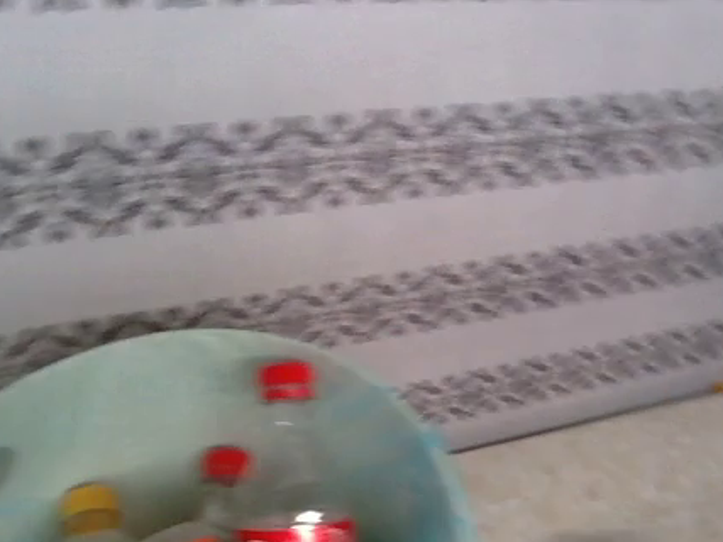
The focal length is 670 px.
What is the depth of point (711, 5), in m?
0.462
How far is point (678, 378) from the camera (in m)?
0.787
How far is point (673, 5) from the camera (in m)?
0.452
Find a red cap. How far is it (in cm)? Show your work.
Pixel: (285, 380)
Endpoints: (259, 381), (314, 381)
Apparent size = 314 - 259 = 55 px
Actual size ≈ 2.9 cm
Distance from the camera = focal length × actual size / apparent size = 670 × 2.9 / 55 = 35.3 cm
